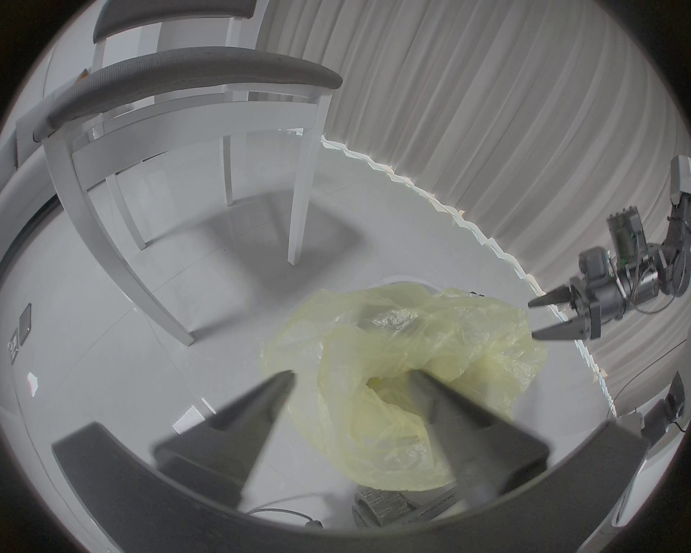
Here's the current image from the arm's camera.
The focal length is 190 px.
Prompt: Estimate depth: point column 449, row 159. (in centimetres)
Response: 97.2 centimetres

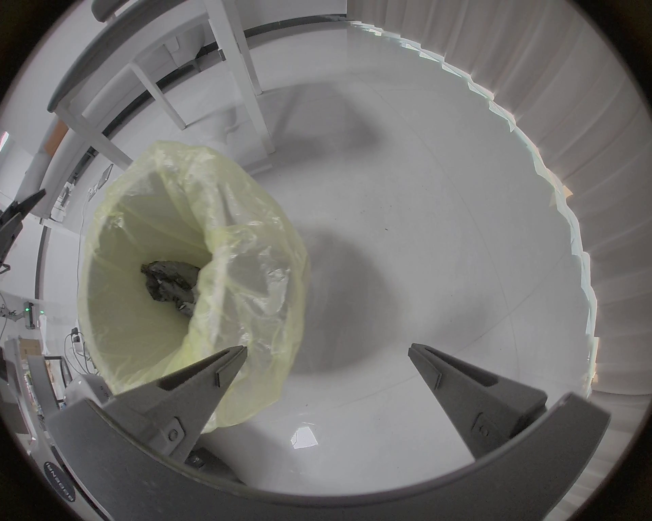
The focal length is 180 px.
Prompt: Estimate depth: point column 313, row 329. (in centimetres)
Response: 31.1 centimetres

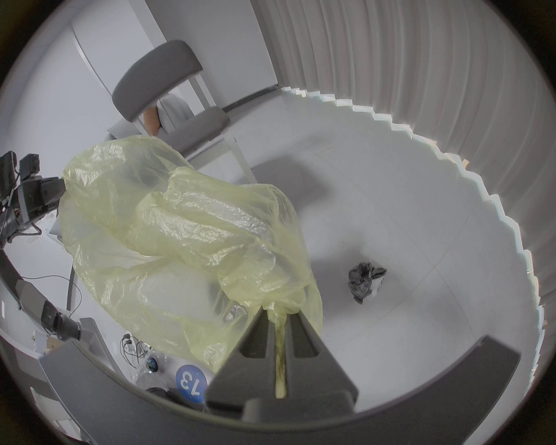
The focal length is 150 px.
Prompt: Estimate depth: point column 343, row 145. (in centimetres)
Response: 79.6 centimetres

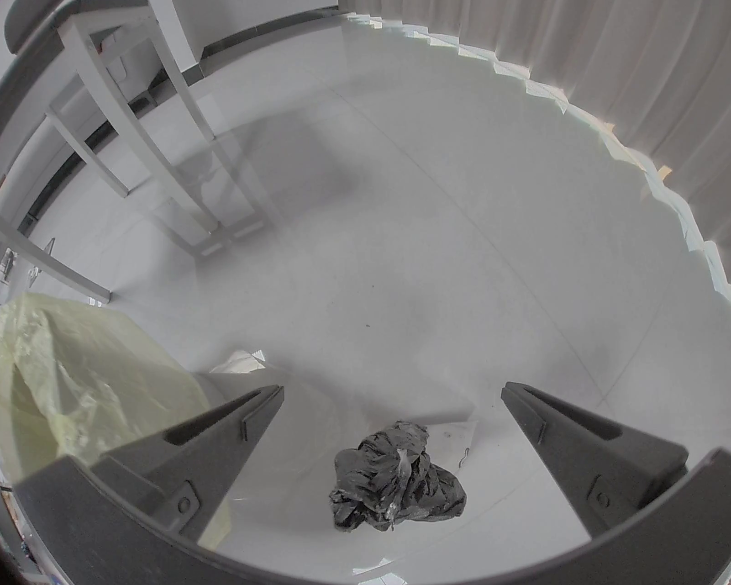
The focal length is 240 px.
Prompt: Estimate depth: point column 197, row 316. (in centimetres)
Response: 34.5 centimetres

